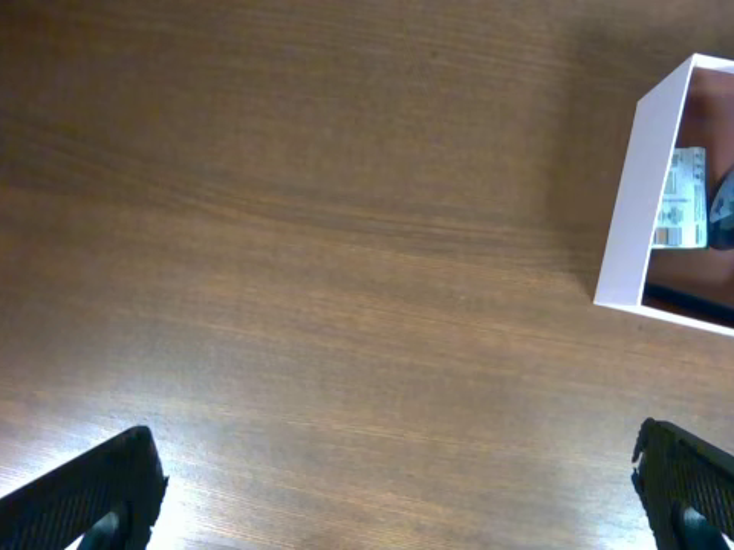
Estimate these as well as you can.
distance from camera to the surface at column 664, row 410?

0.417 m

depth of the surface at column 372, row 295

0.456 m

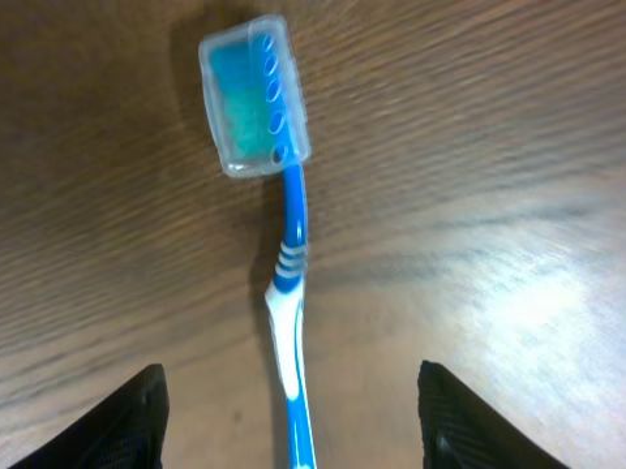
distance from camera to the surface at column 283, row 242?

0.131 m

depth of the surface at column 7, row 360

0.138 m

